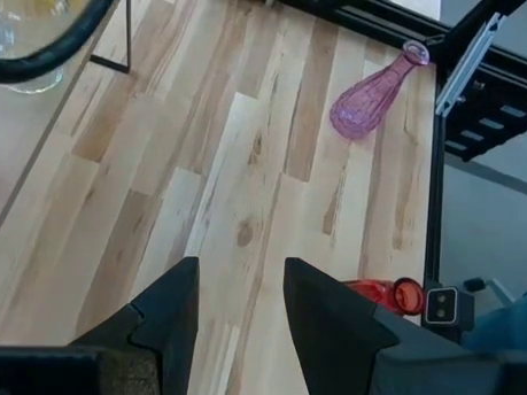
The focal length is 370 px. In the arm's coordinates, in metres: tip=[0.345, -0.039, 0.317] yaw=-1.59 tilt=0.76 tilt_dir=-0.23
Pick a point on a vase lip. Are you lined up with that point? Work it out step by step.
Vase lip: pixel (415, 53)
Going straight down, the gripper lands at: (167, 338)
Error right in the picture ≈ 0.255 m
Error up in the picture ≈ 0.297 m
Picture right, in the arm's axes = (cos(yaw), sin(yaw)) = (cos(-1.59), sin(-1.59)) = (-0.019, -1.000)
Picture up, in the arm's axes = (-sin(yaw), cos(yaw)) = (1.000, -0.019)
Move = error right × picture right + error up × picture up = 0.255 × (-0.019, -1.000) + 0.297 × (1.000, -0.019) = (0.292, -0.261) m
Target = tip + move = (0.345, -0.039) + (0.292, -0.261) = (0.637, -0.300) m
Distance to move = √(0.292² + (-0.261)²) = 0.392 m
Lined up (within 0.02 m)? 0.392 ≥ 0.02, so no
